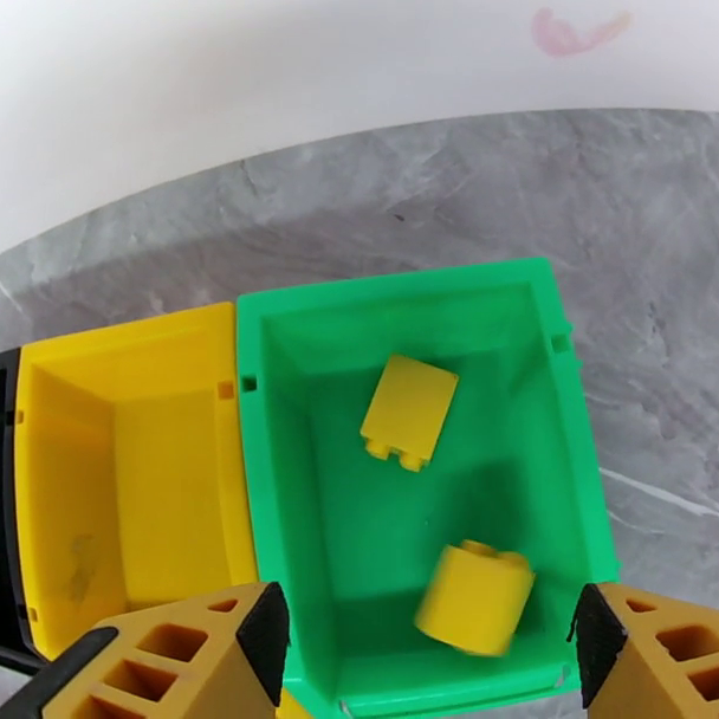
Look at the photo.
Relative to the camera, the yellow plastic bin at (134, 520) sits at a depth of 22.2 cm.
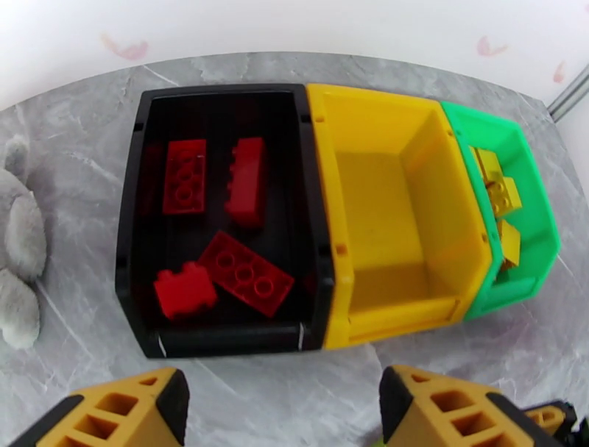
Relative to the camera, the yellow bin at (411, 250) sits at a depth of 25.8 cm.
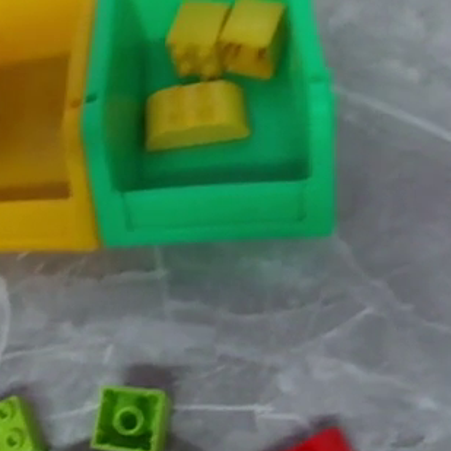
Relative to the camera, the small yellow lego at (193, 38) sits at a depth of 36.9 cm.
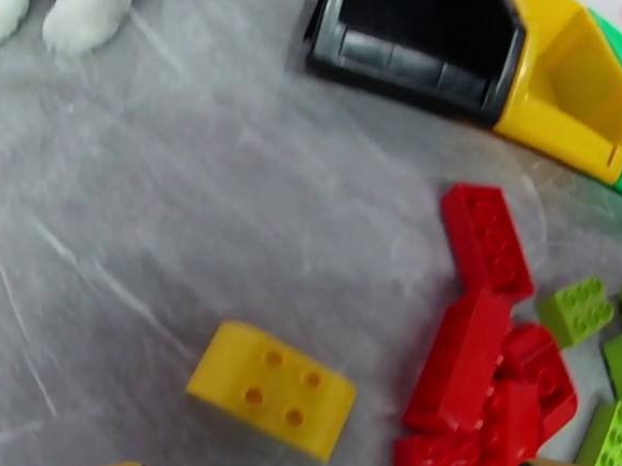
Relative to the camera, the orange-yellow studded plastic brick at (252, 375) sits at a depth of 15.7 cm.
